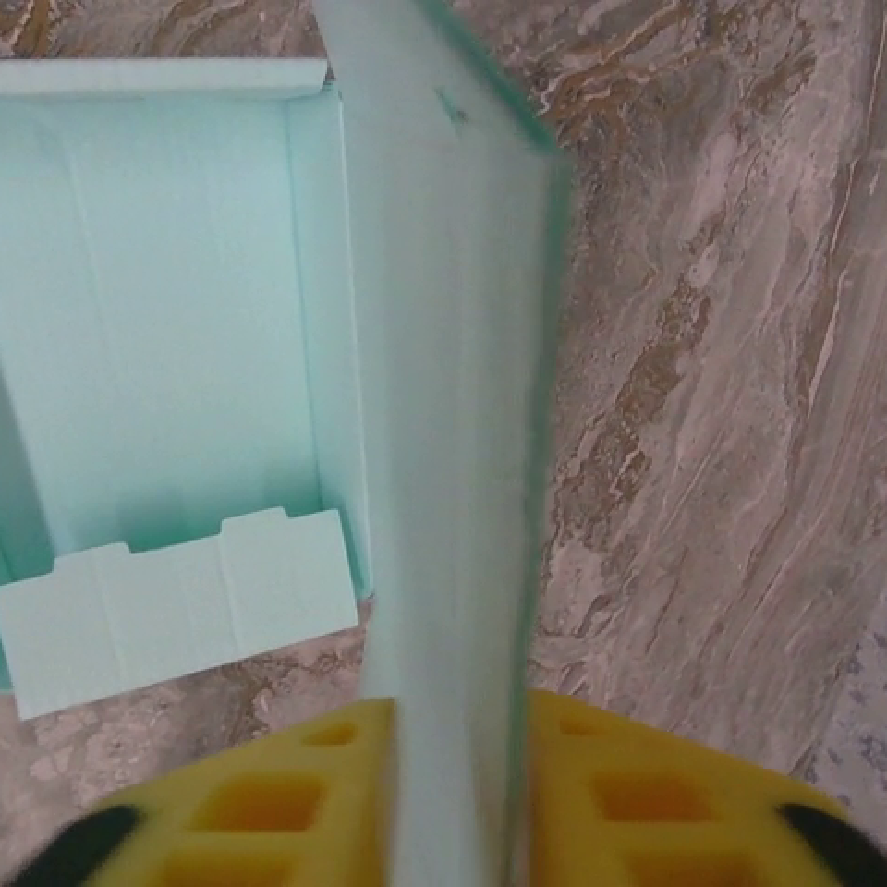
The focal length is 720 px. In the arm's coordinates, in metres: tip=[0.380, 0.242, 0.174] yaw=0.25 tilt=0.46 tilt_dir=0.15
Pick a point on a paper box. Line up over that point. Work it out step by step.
Paper box: pixel (202, 324)
Spot straight below the gripper: (214, 352)
Offset right in the image ≈ -0.002 m
Offset up in the image ≈ 0.010 m
Image right, in the arm's axes = (cos(yaw), sin(yaw)) = (cos(0.25), sin(0.25)) = (0.969, 0.247)
Image up, in the arm's axes = (-sin(yaw), cos(yaw)) = (-0.247, 0.969)
Move = offset right * image right + offset up * image up = -0.002 * (0.969, 0.247) + 0.010 * (-0.247, 0.969) = (-0.004, 0.009) m
New position = tip + move = (0.380, 0.242) + (-0.004, 0.009) = (0.376, 0.251) m
Length of the move = sqrt((-0.004)^2 + 0.009^2) = 0.010 m
Lined up to begin with (within 0.02 m)? 0.010 < 0.02, so yes
